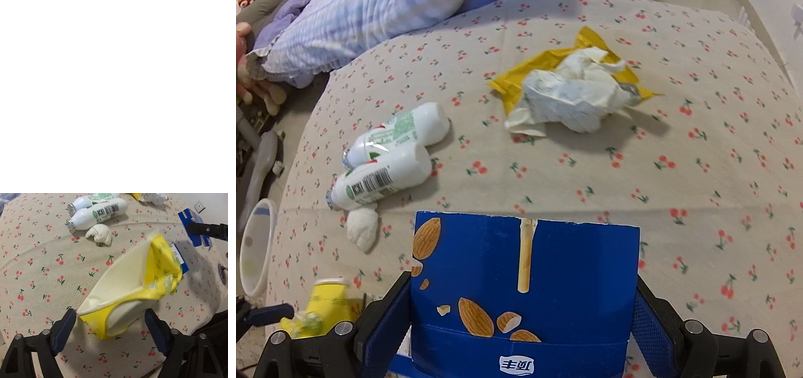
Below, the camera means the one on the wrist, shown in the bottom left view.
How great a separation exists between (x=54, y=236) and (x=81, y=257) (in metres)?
0.067

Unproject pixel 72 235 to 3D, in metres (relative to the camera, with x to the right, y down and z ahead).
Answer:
(-0.068, -0.082, 0.156)

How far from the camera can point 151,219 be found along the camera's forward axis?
203 millimetres

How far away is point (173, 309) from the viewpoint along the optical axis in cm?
16.6

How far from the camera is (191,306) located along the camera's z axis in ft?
0.580

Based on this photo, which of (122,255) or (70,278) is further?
(122,255)

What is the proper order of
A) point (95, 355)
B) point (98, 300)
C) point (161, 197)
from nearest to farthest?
point (98, 300)
point (95, 355)
point (161, 197)

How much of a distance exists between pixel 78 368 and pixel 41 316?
0.304ft

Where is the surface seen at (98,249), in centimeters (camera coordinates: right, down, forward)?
(-2.4, -5.5, 16.0)

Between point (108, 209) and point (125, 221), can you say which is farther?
point (125, 221)

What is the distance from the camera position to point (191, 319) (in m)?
0.171

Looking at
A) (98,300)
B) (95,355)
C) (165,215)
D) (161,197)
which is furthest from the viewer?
(165,215)

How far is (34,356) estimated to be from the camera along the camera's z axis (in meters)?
0.105

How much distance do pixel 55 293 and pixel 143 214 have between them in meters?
0.235

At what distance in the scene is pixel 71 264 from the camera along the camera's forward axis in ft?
0.482

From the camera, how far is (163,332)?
0.218 feet

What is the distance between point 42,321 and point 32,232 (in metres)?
0.161

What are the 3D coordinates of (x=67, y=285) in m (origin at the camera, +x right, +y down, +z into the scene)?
(-0.064, 0.000, 0.140)

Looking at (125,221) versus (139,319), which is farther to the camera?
(125,221)

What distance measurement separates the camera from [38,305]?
0.125 meters

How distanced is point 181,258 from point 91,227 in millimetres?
164

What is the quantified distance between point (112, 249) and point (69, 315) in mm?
119

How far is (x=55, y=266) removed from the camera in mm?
141
